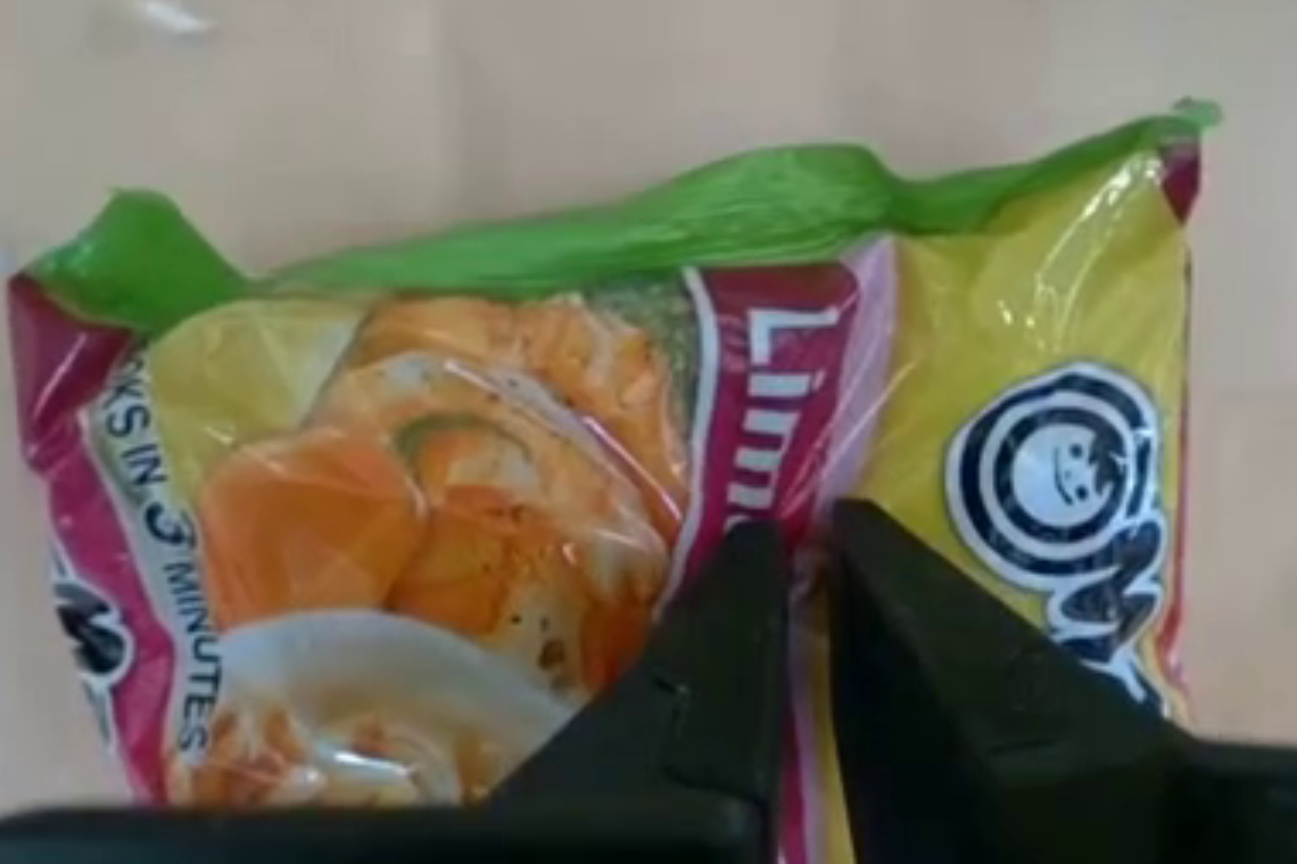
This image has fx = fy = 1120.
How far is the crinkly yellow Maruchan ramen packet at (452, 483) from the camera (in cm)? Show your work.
True span ≈ 10.3 cm
Edge pixels: (54, 517), (1183, 423)
Span in pixels = √((1183 − 54)² + (517 − 423)²) = 1133 px
Distance = focal length × true span ÷ span in pixels = 1120 × 10.3 ÷ 1133 = 10.2 cm
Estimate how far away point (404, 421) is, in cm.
9.4
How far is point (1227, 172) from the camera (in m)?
0.131
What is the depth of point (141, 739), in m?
0.094
